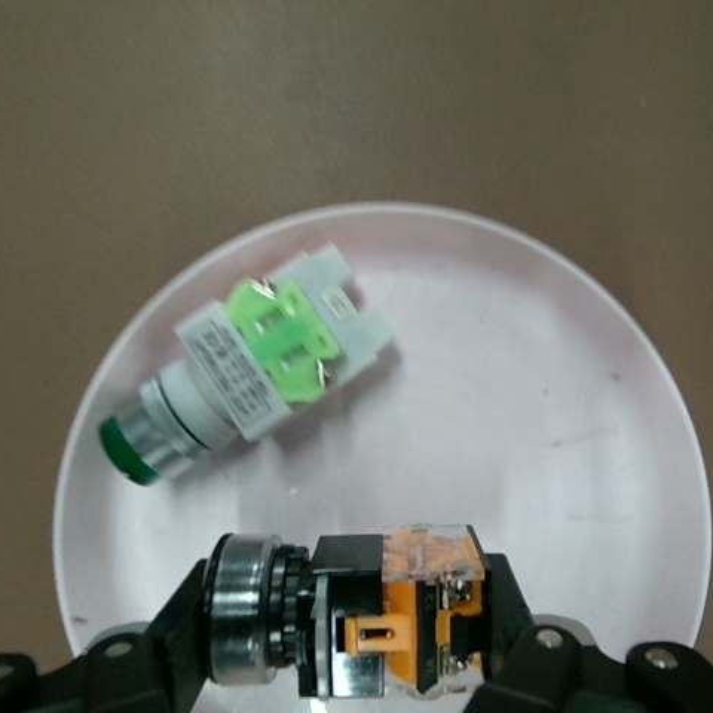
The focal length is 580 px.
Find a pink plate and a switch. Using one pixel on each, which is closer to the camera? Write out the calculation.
Pink plate: at (608, 386), depth: about 17.7 cm
Switch: at (392, 615), depth: about 12.7 cm
Comparison: 12.7 < 17.7
Closer to the camera: switch
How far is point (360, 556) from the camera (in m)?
0.13
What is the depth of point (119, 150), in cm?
18.4
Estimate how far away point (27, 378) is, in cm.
18.0
